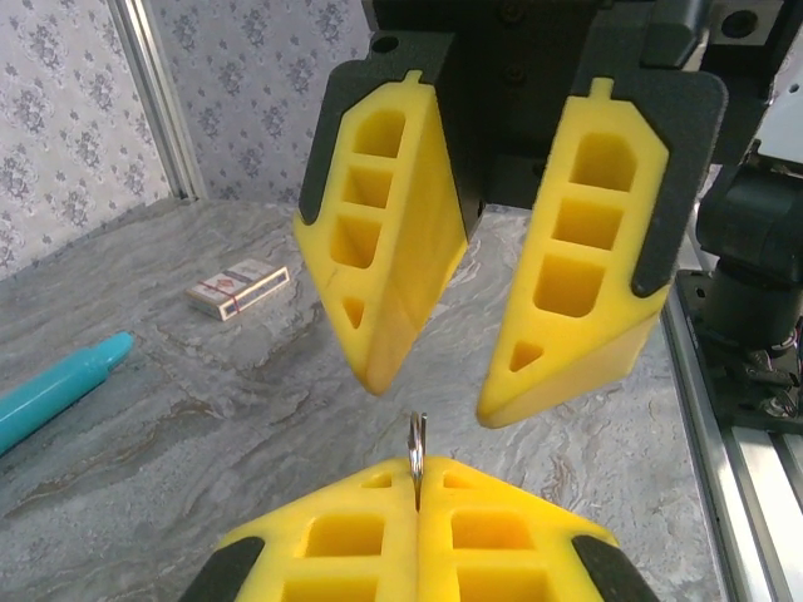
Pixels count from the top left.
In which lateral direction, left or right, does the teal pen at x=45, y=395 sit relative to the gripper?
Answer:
left
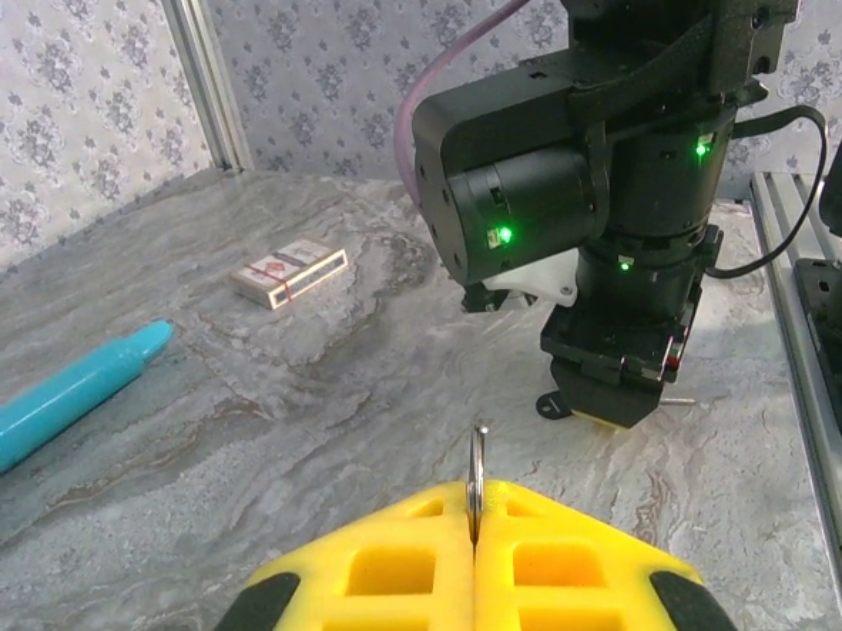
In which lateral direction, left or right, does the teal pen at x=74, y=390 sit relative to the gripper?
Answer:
left
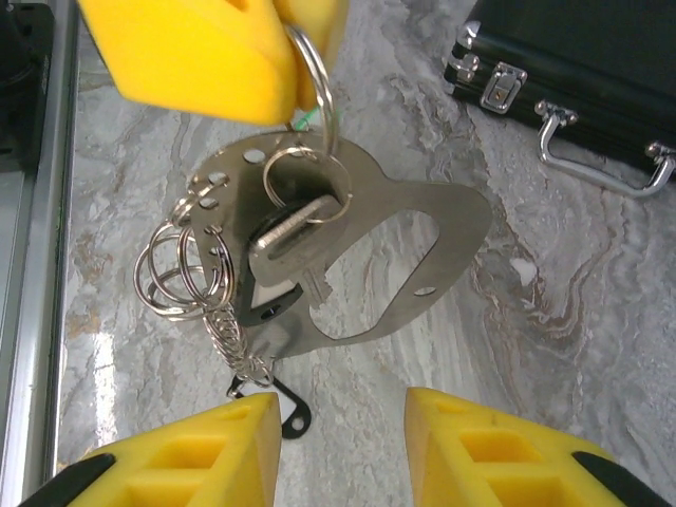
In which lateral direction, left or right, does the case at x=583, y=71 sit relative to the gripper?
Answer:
right
